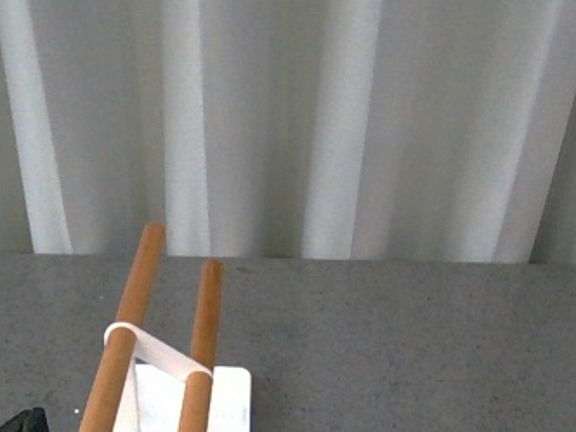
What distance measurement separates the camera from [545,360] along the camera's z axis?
0.595 metres

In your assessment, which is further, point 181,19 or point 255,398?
point 181,19

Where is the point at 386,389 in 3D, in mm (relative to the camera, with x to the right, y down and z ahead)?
(78, 138, 544)

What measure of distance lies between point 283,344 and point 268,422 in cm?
10.1

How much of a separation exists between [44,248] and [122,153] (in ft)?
0.425

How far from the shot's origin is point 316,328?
24.22 inches

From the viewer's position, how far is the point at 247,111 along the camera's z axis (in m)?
0.662

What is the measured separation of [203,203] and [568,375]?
36.7 cm

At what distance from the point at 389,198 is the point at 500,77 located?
15.3 centimetres

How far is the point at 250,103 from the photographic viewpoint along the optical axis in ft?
2.167

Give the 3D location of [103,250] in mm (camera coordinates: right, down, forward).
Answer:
(-197, 37, 732)

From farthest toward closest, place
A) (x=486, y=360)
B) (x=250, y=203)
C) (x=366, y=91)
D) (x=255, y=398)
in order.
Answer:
(x=250, y=203)
(x=366, y=91)
(x=486, y=360)
(x=255, y=398)

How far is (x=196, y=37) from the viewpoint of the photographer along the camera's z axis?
608 millimetres

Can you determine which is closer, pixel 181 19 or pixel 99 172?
pixel 181 19

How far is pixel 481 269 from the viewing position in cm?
73.7

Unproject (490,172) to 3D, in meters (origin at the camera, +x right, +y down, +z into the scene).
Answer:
(0.202, -0.042, 0.711)

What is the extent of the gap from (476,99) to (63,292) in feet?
1.438

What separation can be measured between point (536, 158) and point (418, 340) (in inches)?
8.94

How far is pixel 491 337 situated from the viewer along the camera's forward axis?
0.621m

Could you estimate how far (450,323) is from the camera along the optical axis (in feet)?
2.092

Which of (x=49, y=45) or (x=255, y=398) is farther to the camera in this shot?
(x=49, y=45)

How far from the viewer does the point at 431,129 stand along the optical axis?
70.2 centimetres

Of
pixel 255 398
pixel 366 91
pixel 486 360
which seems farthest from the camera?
pixel 366 91
